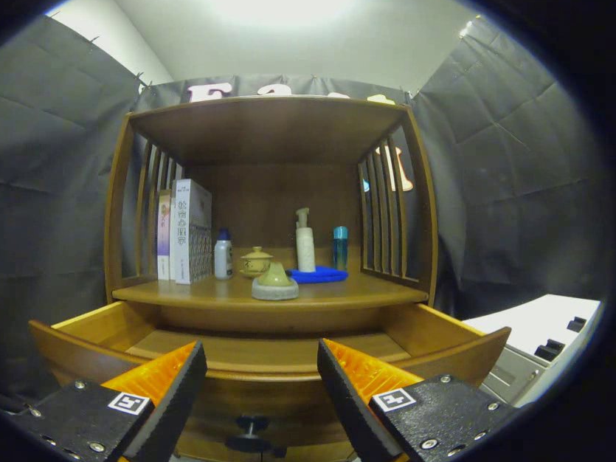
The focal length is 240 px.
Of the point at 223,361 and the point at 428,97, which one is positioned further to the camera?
the point at 428,97

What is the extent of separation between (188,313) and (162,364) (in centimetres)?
36.7

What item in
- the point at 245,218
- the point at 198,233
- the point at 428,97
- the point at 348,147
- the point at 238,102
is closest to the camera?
the point at 238,102

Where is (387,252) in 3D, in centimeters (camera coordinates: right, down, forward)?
(18.8, 5.3, 54.4)

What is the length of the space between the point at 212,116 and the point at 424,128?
4.690 ft

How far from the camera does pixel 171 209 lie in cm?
47.0

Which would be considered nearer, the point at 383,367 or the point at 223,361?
the point at 383,367

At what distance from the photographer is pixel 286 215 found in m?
0.677

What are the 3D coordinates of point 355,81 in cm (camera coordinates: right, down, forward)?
(42.4, -124.6, 142.8)

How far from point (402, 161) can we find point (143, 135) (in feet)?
4.075

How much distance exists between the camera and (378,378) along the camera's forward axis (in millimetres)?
92

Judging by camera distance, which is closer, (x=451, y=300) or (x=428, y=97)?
(x=451, y=300)

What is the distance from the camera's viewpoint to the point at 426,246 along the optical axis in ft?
1.202

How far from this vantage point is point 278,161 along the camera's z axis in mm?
669

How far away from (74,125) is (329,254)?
1.197 meters

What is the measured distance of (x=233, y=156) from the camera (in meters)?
0.600

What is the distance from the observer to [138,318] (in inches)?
12.50

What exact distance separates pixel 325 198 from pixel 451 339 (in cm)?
54.1

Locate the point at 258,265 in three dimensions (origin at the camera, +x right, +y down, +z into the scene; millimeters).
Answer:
(-110, 89, 531)

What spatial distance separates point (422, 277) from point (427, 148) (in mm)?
1242

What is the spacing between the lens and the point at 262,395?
5.35 inches

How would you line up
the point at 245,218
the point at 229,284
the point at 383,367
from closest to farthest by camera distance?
the point at 383,367 < the point at 229,284 < the point at 245,218

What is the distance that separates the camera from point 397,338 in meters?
0.385
